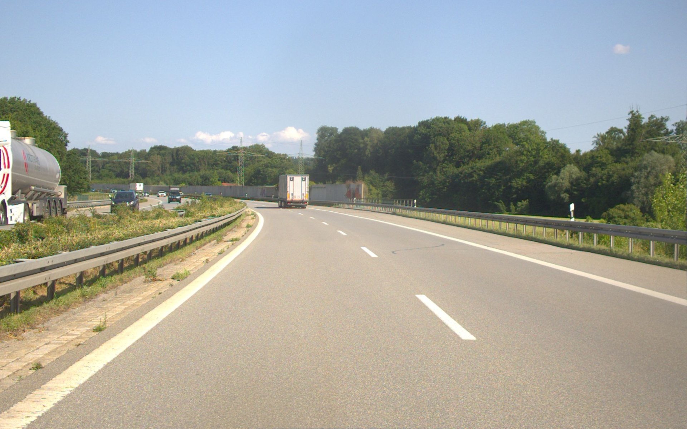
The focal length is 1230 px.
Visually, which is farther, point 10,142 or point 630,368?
point 10,142

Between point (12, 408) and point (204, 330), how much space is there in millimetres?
4975

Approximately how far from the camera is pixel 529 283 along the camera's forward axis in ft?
69.3

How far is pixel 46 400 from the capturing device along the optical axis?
9043 mm

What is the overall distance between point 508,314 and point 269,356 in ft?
16.0

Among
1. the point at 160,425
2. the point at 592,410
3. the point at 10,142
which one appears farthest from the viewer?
the point at 10,142

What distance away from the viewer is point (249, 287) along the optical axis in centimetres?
1983

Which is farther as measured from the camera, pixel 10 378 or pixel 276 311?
pixel 276 311

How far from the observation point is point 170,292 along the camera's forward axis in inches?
739

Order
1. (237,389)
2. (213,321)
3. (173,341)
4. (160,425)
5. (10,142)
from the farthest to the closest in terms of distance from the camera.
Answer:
1. (10,142)
2. (213,321)
3. (173,341)
4. (237,389)
5. (160,425)

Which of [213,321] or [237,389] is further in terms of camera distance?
[213,321]

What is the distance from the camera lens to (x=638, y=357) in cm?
1150

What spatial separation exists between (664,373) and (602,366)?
0.60m

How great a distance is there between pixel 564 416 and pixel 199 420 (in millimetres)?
2500

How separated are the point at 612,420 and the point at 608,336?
5181 millimetres

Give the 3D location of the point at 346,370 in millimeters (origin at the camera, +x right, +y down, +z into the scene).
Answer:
(48, 1373, 10535)

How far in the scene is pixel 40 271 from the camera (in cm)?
1380

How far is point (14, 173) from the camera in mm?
41567

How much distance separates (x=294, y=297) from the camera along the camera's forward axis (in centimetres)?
1813

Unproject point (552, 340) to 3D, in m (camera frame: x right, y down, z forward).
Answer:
(2.22, 1.36, 12.91)

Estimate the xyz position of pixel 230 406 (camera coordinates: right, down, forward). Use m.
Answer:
(-0.80, 1.40, 8.80)

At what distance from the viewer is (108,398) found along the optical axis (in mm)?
9121

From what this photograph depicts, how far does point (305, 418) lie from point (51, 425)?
169cm
